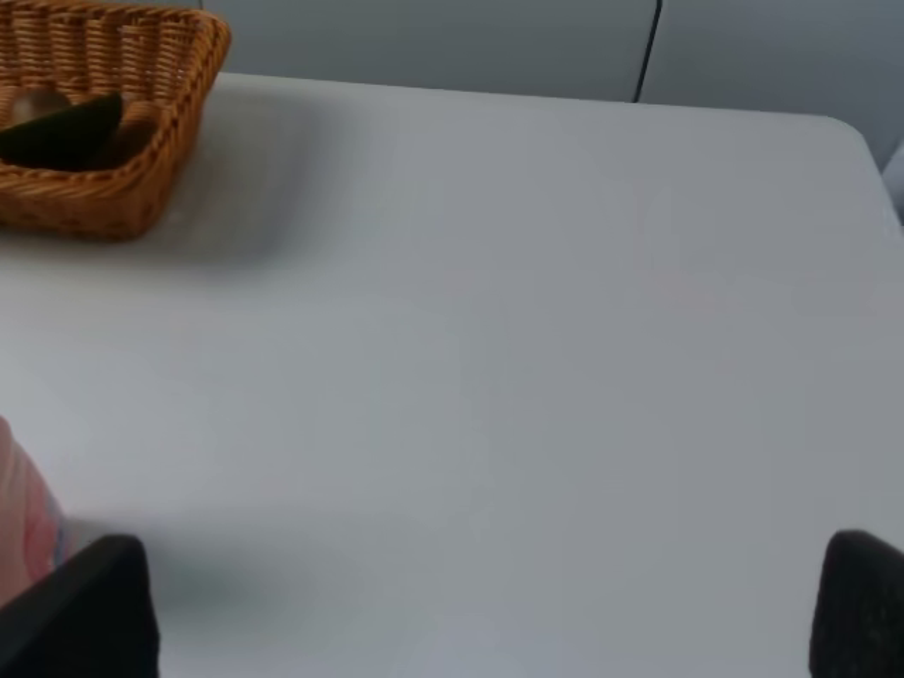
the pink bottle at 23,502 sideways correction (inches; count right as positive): -7
